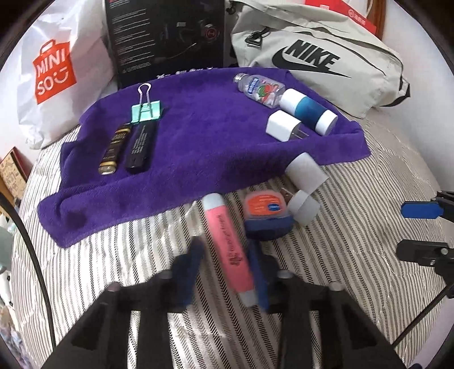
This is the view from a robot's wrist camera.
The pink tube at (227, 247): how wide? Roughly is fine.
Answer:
Around 2cm, I'd say.
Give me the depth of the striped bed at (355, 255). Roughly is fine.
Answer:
Close to 12cm.
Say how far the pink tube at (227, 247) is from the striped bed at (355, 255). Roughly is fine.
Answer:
Somewhere around 12cm.
